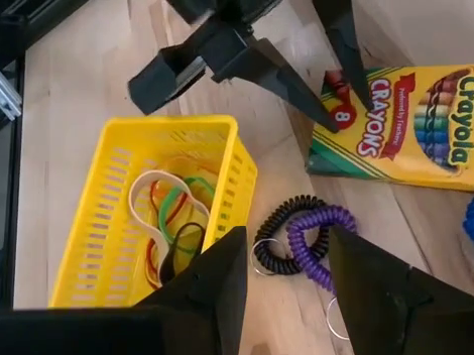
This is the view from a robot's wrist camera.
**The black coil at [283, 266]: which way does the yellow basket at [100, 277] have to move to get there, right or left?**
right

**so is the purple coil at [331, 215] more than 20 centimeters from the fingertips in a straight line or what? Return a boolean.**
false

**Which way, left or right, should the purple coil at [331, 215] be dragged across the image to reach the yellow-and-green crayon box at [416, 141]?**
right

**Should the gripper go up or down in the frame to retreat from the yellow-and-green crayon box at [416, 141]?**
down

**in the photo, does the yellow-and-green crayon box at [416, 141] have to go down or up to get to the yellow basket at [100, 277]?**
down

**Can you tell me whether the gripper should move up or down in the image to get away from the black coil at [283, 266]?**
up

